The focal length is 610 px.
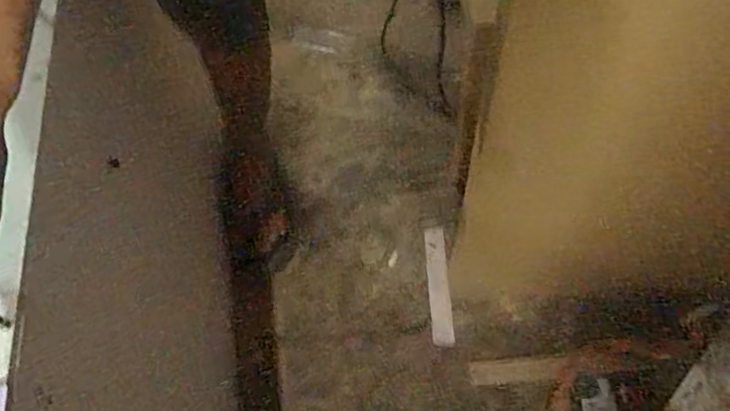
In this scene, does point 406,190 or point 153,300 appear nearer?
point 153,300

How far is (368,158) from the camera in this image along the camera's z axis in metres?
1.152

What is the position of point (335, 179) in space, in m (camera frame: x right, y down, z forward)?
(-0.055, -0.048, 1.135)

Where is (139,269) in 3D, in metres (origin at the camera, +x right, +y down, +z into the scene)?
(-0.345, 0.098, 0.936)

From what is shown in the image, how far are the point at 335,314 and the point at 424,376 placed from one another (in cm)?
17.5

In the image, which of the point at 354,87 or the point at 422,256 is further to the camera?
the point at 354,87

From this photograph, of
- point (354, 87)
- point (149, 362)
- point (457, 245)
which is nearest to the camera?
point (149, 362)

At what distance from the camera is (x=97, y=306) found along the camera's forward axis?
88.7 cm

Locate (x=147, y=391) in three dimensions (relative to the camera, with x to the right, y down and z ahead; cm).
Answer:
(-31.5, 27.0, 88.5)

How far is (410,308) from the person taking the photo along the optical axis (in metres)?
1.014

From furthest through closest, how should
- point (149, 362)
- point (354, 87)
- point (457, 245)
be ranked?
point (354, 87), point (457, 245), point (149, 362)

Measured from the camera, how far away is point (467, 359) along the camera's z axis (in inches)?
38.27

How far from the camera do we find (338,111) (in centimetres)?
120.5

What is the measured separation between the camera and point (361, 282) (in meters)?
1.033

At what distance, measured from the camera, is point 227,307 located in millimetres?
971

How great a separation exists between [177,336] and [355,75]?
0.607 m

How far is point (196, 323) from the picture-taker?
945mm

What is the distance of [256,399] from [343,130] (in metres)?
0.526

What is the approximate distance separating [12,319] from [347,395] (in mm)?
653

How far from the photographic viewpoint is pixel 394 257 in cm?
105.0

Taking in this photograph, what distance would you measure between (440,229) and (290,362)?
0.334 m

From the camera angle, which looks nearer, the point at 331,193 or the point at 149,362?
the point at 149,362

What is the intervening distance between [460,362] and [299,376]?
0.839ft
